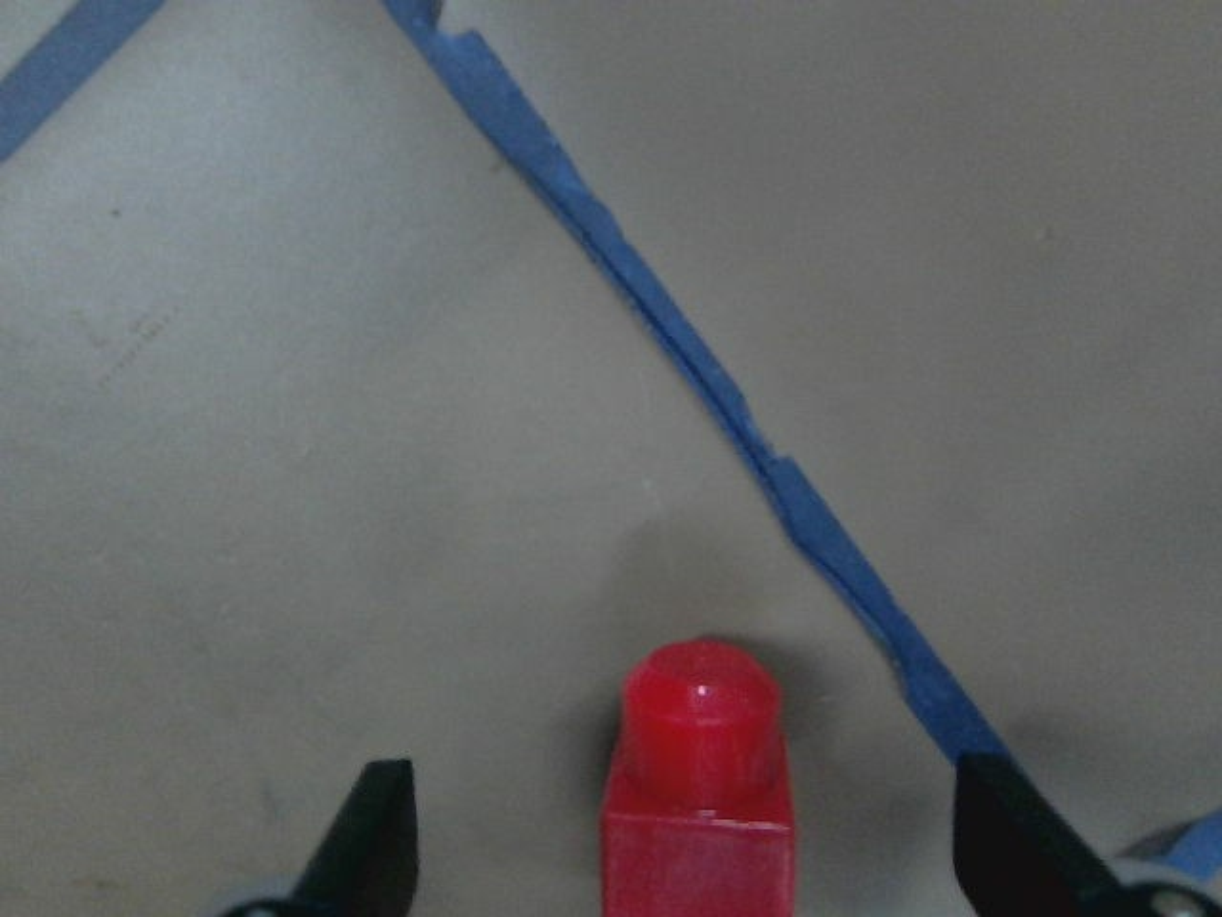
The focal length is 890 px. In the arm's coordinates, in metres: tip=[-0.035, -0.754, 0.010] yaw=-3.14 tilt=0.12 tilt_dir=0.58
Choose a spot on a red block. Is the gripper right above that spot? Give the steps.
Red block: pixel (697, 803)
Where the gripper would land: (680, 778)
Offset right in the picture ≈ 0.003 m
Offset up in the picture ≈ 0.004 m
Picture right, in the arm's axes = (cos(yaw), sin(yaw)) = (cos(-3.14), sin(-3.14)) = (-1.000, -0.002)
Picture up, in the arm's axes = (-sin(yaw), cos(yaw)) = (0.002, -1.000)
Move = offset right · picture right + offset up · picture up = 0.003 · (-1.000, -0.002) + 0.004 · (0.002, -1.000) = (-0.003, -0.004) m
Target = tip + move = (-0.035, -0.754) + (-0.003, -0.004) = (-0.038, -0.758) m
Distance to move = √((-0.003)² + (-0.004)²) = 0.005 m
Lined up (within 0.02 m)? 0.005 < 0.02, so yes
